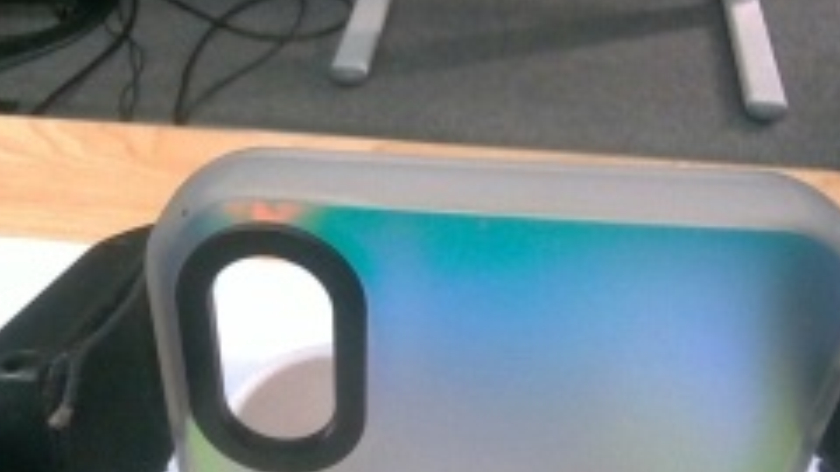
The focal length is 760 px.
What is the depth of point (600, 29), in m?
1.532
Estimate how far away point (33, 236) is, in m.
0.333
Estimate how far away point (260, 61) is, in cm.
147.6
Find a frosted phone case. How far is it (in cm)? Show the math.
Location: (603, 316)
Opposite edges: (169, 398), (834, 398)
Apparent size = 834 − 169 = 665 px
True size ≈ 6.6 cm
Distance = focal length × true size / apparent size = 760 × 6.6 / 665 = 7.5 cm
